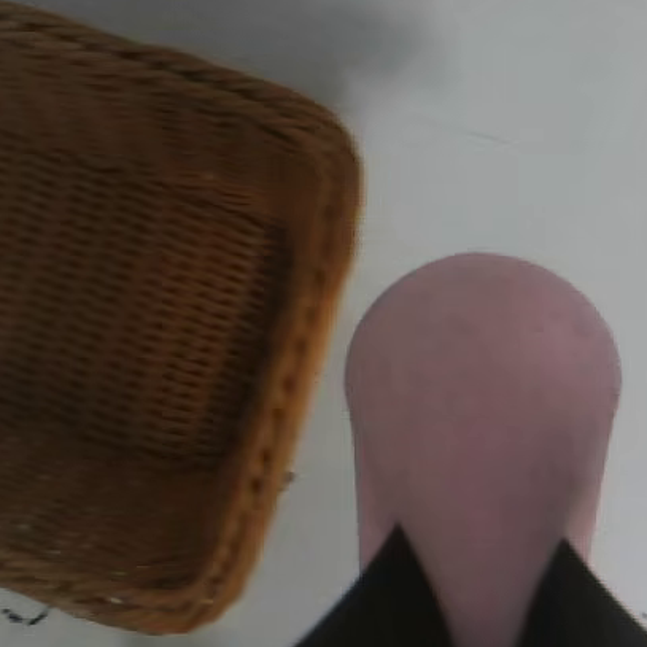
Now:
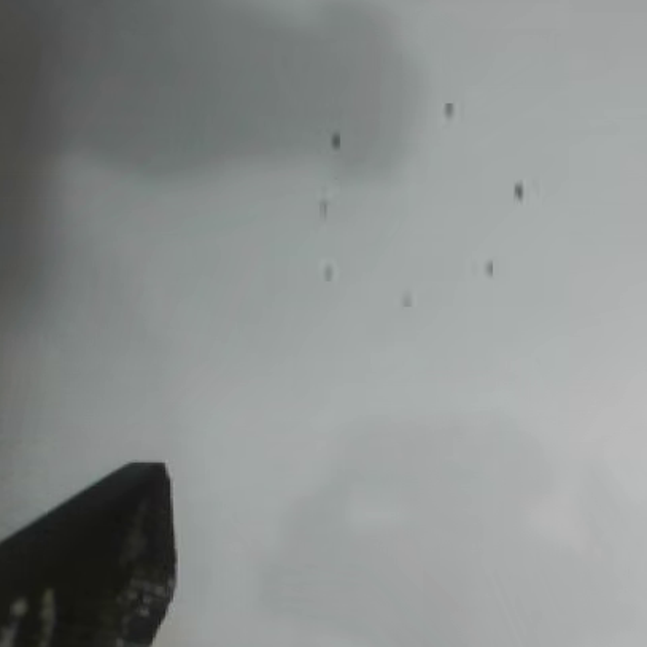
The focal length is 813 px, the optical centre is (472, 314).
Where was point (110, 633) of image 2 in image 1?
on the gripper
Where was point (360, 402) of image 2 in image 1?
out of view
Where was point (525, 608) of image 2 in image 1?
out of view
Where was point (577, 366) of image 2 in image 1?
out of view
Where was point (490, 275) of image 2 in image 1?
out of view
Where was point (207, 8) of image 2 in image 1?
[606, 410]
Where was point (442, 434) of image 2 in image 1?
out of view
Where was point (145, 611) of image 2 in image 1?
on the gripper
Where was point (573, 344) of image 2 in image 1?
out of view
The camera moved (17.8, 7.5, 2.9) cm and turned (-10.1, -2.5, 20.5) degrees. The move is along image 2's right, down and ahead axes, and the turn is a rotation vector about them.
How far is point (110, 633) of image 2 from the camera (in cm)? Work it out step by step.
In image 1: it moves with the camera, so can't triangulate
Depth by eye ≈ 10.2 cm
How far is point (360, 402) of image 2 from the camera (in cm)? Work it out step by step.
In image 1: out of view, so can't triangulate
Depth by eye ≈ 34.4 cm
